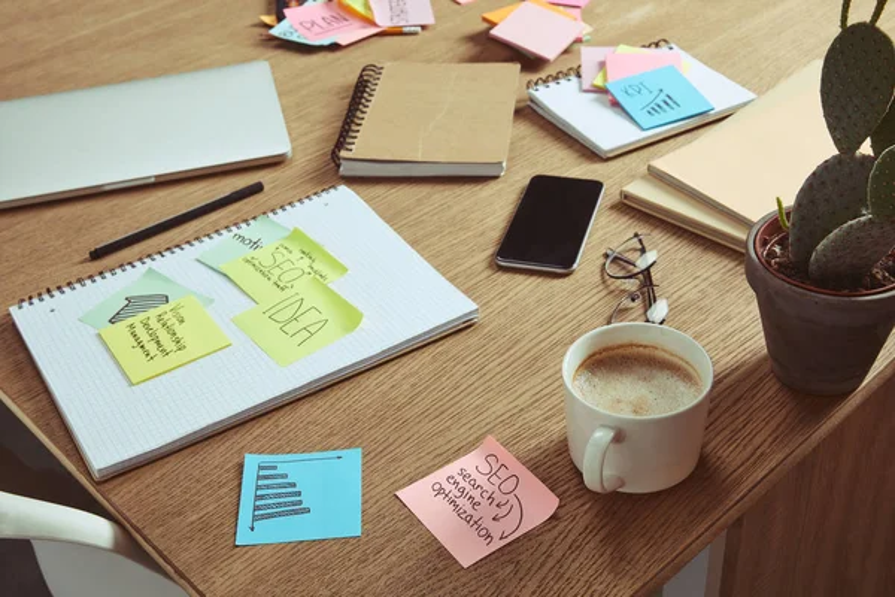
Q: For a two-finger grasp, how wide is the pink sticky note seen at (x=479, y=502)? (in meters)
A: about 0.065 meters
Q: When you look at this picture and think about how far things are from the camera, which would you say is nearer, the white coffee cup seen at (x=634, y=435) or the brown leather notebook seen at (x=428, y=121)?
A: the white coffee cup
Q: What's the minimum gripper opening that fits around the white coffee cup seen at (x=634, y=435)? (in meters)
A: about 0.086 meters
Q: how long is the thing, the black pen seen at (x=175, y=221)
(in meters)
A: about 0.148 meters
